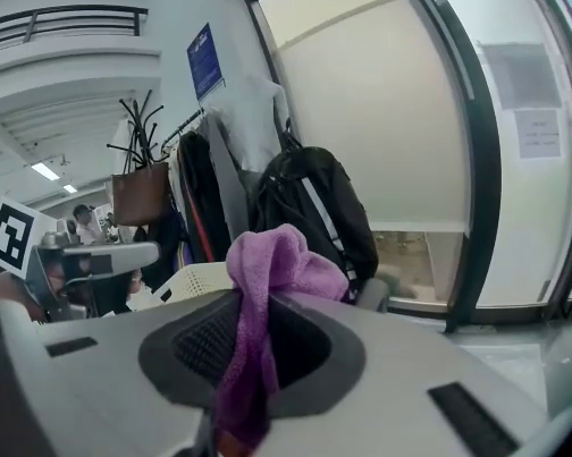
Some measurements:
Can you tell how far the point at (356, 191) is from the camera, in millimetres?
approx. 969 millimetres
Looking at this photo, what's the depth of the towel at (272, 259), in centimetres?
approx. 11.0 centimetres
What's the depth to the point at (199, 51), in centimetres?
approx. 66.7 centimetres
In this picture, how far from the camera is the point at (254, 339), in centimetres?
approx. 10.5 centimetres
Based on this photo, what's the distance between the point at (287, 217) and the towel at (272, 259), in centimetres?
approx. 37.5 centimetres
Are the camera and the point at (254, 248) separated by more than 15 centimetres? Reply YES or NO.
NO
